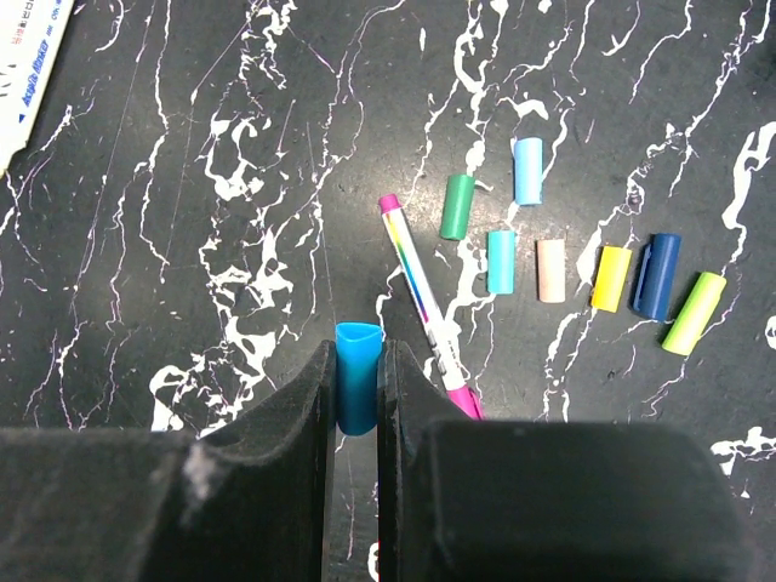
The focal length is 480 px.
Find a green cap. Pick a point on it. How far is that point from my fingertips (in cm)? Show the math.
Where the fingertips would meet: at (362, 349), depth ≈ 14.9 cm
Green cap: at (685, 332), depth ≈ 22.6 cm
Forward = object depth - fingertip depth = 22.6 - 14.9 = 7.7 cm
Right of the fingertips ≈ 15.0 cm
Down from the fingertips ≈ 0.1 cm
Total distance = √(forward² + right² + down²) = √(7.7² + 15.0² + 0.1²) = 16.9 cm
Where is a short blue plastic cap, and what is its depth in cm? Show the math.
Position in the image: (359, 340)
Opposite edges: (358, 323), (358, 434)
Span in pixels = 434 - 323 = 111 px
Actual span ≈ 3.1 cm
Depth = focal length · actual span / span in pixels = 480 · 3.1 / 111 = 13.4 cm
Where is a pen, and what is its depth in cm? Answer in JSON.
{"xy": [462, 394], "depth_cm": 23.5}
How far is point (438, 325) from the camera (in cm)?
23.2
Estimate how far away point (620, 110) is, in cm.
22.6
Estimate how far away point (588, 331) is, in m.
0.238
